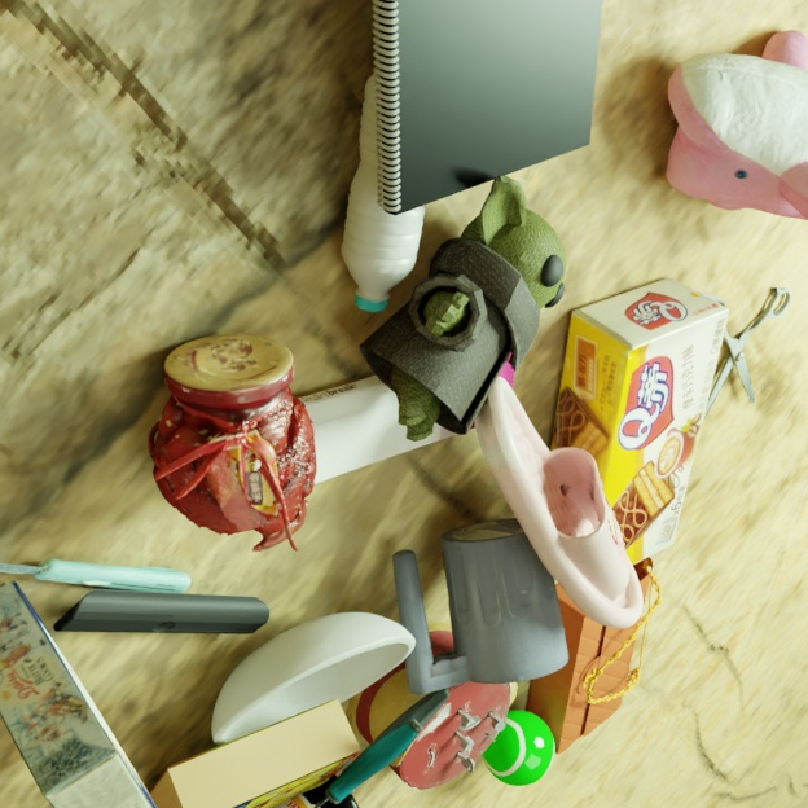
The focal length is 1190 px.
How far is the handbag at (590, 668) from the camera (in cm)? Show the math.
Opposite edges: (637, 565), (571, 744)
Physical size ≈ 17.4 cm
Apparent size = √((637 - 571)² + (744 - 565)²) = 191 px
Distance from the camera = focal length · physical size / apparent size = 1190 · 17.4 / 191 = 108.4 cm
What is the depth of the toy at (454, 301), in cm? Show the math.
Opposite edges: (553, 228), (398, 419)
Physical size ≈ 14.8 cm
Apparent size = √((553 - 398)² + (419 - 228)²) = 246 px
Distance from the camera = focal length · physical size / apparent size = 1190 · 14.8 / 246 = 71.6 cm
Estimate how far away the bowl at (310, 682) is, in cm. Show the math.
Opposite edges: (213, 712), (415, 639)
Physical size ≈ 14.6 cm
Apparent size = √((415 - 213)² + (712 - 639)²) = 215 px
Distance from the camera = focal length · physical size / apparent size = 1190 · 14.6 / 215 = 80.8 cm
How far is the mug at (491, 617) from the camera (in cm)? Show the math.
Opposite edges: (475, 524), (496, 683)
Physical size ≈ 11.8 cm
Apparent size = √((496 - 475)² + (683 - 524)²) = 160 px
Distance from the camera = focal length · physical size / apparent size = 1190 · 11.8 / 160 = 87.8 cm
